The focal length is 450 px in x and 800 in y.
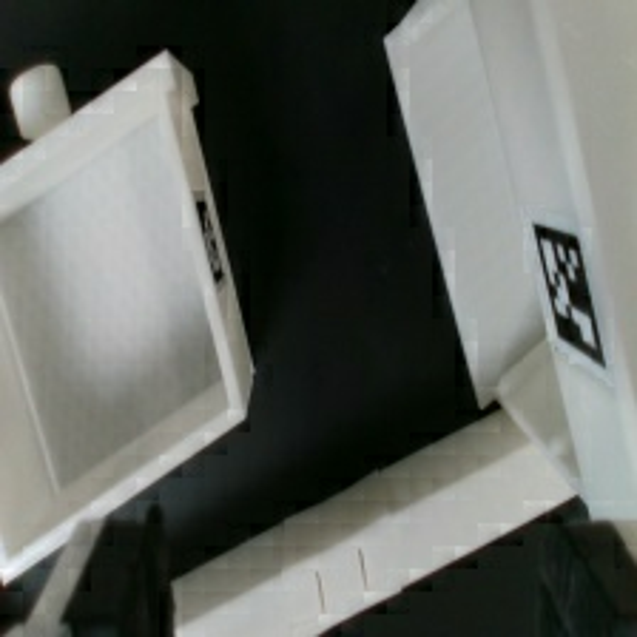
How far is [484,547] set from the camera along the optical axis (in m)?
0.24

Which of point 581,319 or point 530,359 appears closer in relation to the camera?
point 581,319

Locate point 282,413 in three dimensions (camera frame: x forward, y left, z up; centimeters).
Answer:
(22.3, 2.0, -2.8)

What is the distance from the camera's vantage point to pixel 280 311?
0.22 metres

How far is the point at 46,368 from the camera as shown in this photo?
212 millimetres

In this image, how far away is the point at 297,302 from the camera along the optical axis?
21.8 centimetres

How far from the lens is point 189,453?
0.18m

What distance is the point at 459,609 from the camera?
23.9cm

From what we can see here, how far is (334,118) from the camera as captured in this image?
211 mm

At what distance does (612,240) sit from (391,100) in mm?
124

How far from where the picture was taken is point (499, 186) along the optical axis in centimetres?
21.7

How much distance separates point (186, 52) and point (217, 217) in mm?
43

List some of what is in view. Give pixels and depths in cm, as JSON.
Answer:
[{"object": "housing", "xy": [527, 200], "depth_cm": 12.0}]

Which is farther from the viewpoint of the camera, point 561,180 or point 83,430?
point 83,430

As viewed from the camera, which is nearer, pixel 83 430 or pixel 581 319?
pixel 581 319

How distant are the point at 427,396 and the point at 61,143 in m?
0.17

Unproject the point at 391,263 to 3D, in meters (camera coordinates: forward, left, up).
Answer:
(0.219, -0.033, 0.014)

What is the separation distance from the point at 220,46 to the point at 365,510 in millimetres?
138
